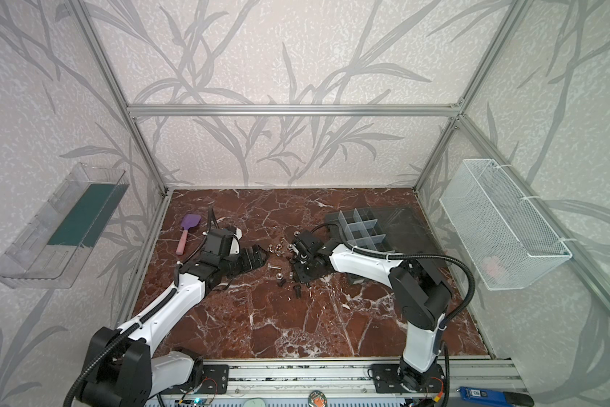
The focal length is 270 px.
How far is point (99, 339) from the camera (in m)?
0.417
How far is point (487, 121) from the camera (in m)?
0.881
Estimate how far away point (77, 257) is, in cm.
61.8
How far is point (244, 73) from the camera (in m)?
0.894
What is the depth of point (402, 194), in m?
1.229
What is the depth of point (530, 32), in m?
0.725
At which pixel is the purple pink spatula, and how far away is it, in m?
(188, 221), 1.101 m
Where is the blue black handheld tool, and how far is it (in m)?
(505, 400), 0.685 m
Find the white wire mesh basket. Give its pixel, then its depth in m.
(516, 243), 0.625 m
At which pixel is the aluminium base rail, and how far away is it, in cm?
(287, 389), 73.8 cm
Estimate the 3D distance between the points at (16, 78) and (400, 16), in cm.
98.1
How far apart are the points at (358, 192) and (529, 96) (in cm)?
63.8
